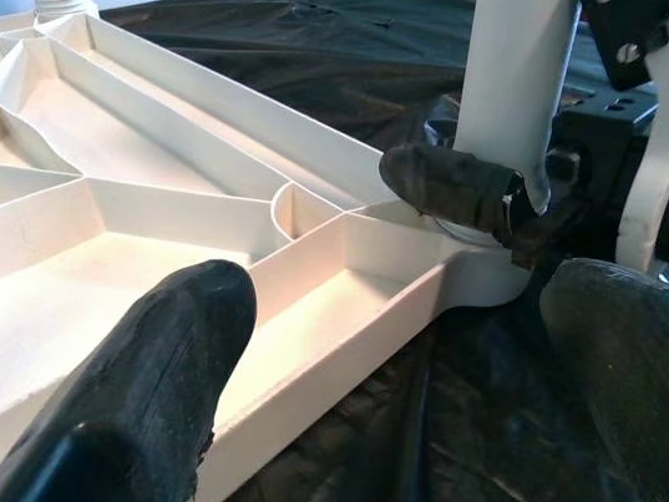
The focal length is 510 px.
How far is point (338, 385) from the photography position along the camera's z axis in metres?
0.17

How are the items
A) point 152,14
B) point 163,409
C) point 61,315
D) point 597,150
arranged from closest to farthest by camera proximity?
point 163,409, point 597,150, point 61,315, point 152,14

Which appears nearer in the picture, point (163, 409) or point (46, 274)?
point (163, 409)

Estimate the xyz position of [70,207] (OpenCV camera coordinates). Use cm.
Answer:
(-11.5, -1.9, 22.7)

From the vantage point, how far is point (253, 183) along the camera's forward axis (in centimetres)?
25.7

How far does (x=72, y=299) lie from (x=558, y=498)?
19.2 cm

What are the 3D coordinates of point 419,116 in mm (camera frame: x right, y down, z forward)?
(60, -95, 355)

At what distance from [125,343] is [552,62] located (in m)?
0.16

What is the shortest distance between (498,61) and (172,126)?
195 millimetres

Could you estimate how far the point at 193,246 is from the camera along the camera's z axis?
234 millimetres

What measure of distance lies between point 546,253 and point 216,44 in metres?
0.39

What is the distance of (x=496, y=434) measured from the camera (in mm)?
177

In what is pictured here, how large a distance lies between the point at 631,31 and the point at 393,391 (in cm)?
13.9

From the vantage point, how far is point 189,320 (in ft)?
0.25

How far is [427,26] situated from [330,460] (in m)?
0.47

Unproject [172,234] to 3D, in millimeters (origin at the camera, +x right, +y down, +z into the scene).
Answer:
(-73, -8, 235)

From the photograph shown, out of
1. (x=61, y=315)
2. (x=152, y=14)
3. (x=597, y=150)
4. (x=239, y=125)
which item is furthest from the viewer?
(x=152, y=14)

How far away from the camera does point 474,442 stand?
17.4 cm

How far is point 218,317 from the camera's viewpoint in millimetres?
86

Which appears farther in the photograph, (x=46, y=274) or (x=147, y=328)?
(x=46, y=274)

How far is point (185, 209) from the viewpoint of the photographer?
22.6cm

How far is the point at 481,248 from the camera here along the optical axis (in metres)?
0.20

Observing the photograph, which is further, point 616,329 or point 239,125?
point 239,125
